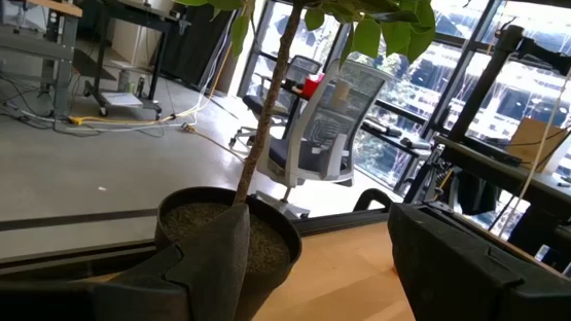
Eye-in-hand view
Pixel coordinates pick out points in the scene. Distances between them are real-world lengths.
The distance separating pixel [29, 111] and pixel [4, 218] is roughly 49.9 inches.
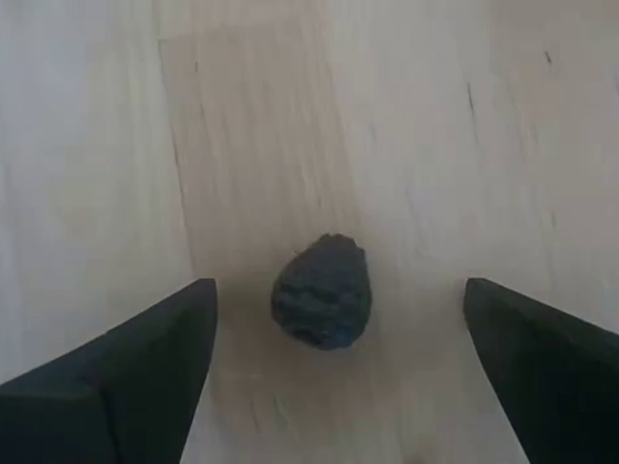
The distance separating pixel [52, 150] and pixel [121, 123] is roughly 0.8 inches.
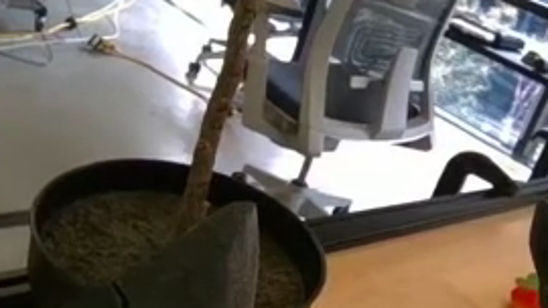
The distance separating pixel [305, 136] and pixel [522, 130] is roughly 79.9 inches.
